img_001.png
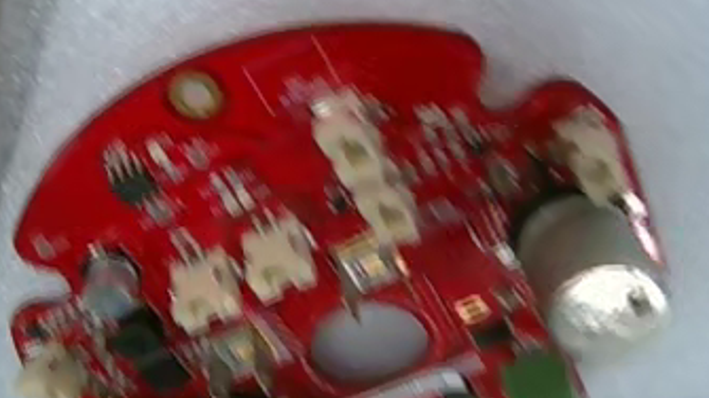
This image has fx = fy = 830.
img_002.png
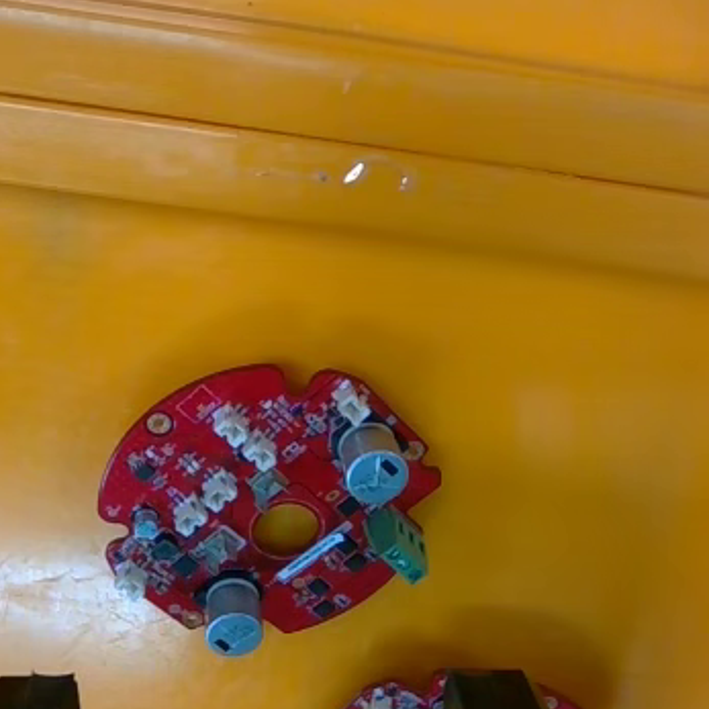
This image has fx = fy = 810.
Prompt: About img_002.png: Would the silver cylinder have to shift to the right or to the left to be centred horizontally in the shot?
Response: right

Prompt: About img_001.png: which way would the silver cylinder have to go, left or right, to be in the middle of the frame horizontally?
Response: left

